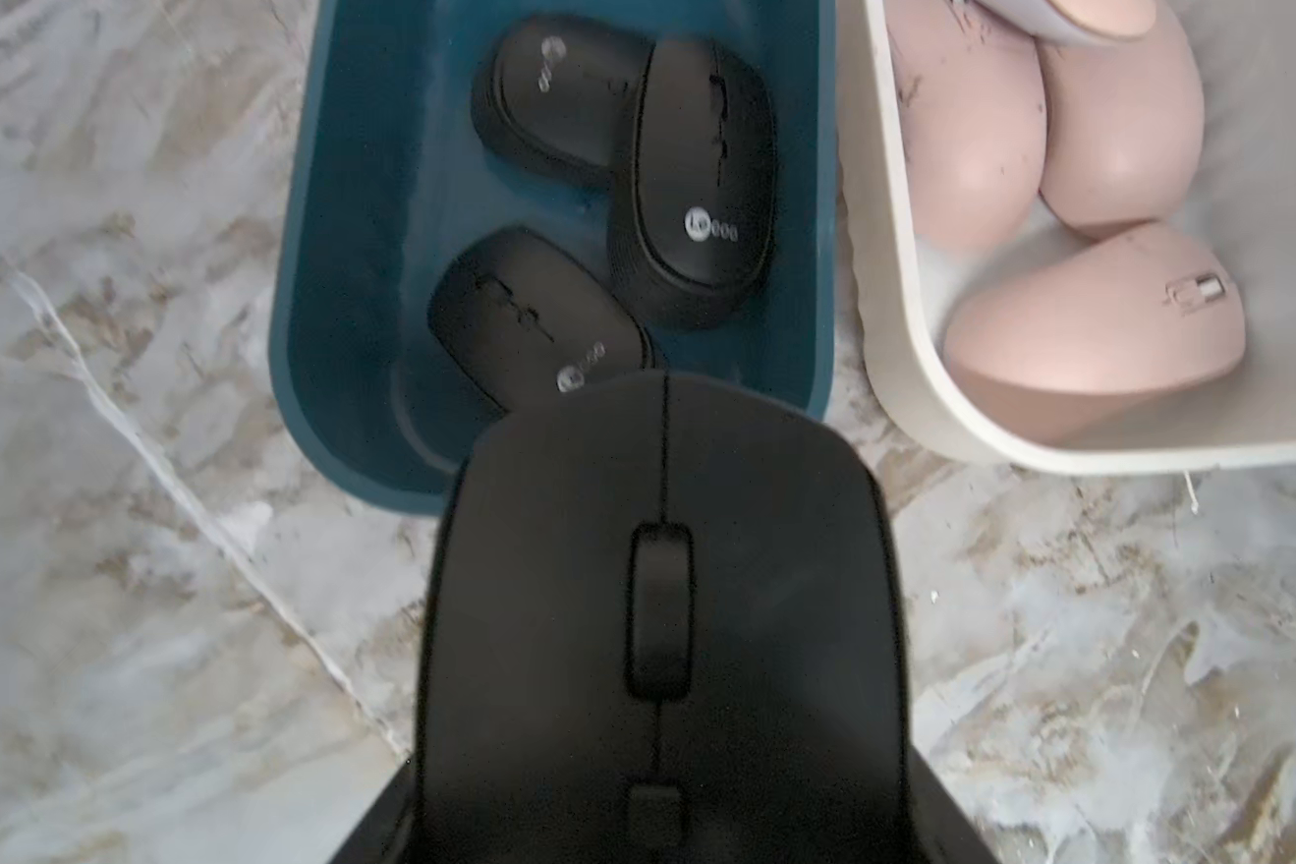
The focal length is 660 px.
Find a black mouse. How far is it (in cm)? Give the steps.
Position in the image: (532, 327)
Opposite edges: (476, 386), (592, 276)
Apparent size = √((592 − 476)² + (386 − 276)²) = 160 px
Physical size ≈ 5.2 cm
Distance from the camera = focal length × physical size / apparent size = 660 × 5.2 / 160 = 21.4 cm
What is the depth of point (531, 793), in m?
0.064
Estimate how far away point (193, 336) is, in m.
0.245
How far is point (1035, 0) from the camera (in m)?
0.213
